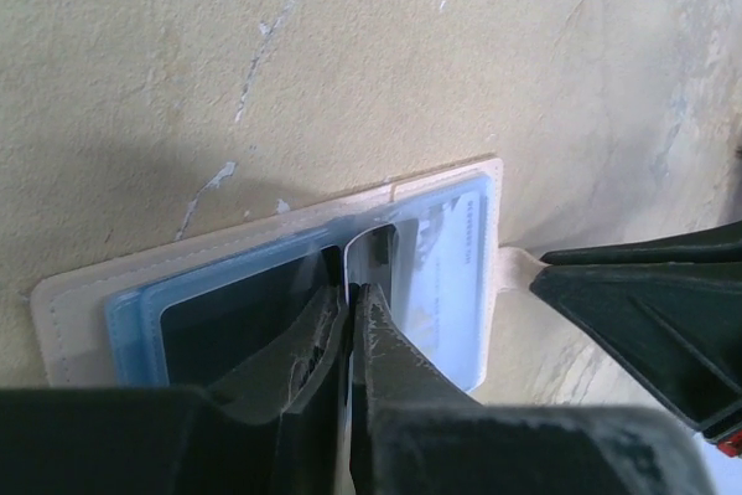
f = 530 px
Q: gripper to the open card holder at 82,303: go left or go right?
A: Left.
